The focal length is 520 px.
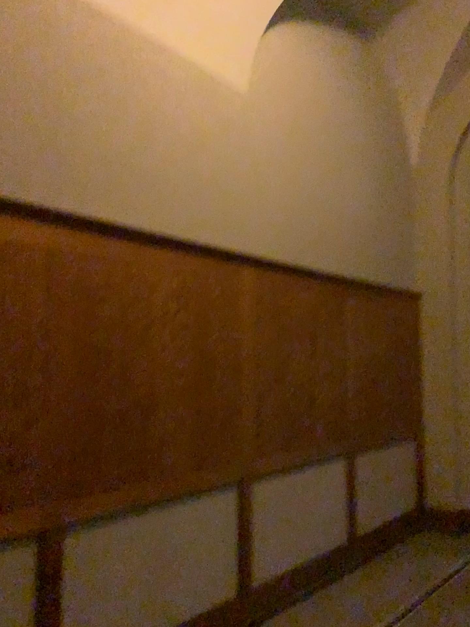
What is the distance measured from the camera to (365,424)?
166 inches

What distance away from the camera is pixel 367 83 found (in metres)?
4.64

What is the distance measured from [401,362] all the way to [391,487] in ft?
3.60

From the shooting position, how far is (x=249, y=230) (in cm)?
332

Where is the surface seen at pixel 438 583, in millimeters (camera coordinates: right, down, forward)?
(1389, 1879, 3561)

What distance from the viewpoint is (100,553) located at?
241cm

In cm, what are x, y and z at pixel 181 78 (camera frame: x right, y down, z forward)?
(-30, -128, 294)

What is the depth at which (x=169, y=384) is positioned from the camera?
2736 mm

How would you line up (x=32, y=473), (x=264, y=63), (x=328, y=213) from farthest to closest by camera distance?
(x=328, y=213)
(x=264, y=63)
(x=32, y=473)

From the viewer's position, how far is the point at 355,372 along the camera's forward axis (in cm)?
412

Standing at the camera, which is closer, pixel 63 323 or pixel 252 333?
pixel 63 323

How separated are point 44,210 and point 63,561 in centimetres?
152

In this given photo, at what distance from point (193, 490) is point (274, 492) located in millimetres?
737

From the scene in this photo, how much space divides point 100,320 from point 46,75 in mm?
1121

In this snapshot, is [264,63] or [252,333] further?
[264,63]

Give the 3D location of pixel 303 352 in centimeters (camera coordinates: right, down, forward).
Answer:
(48, 32, 362)

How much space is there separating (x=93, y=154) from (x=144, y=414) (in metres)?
1.28

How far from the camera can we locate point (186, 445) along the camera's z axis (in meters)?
2.81

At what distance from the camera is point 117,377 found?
2500 mm

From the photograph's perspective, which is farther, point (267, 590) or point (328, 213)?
point (328, 213)

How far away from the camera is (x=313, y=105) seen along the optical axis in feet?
13.0

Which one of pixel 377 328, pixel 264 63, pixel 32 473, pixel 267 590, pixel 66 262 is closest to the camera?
pixel 32 473

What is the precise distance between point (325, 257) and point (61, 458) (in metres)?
2.42
